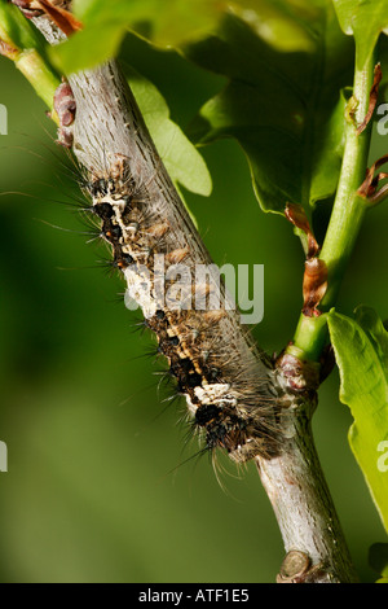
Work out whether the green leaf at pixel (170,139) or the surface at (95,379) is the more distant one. the surface at (95,379)
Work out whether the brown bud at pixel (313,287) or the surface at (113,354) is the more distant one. the surface at (113,354)
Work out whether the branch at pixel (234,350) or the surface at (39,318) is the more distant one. the surface at (39,318)
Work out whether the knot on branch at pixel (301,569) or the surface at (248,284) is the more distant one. the surface at (248,284)
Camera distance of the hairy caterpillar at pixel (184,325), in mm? 102mm
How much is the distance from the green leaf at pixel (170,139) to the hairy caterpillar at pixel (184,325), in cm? 2.4cm
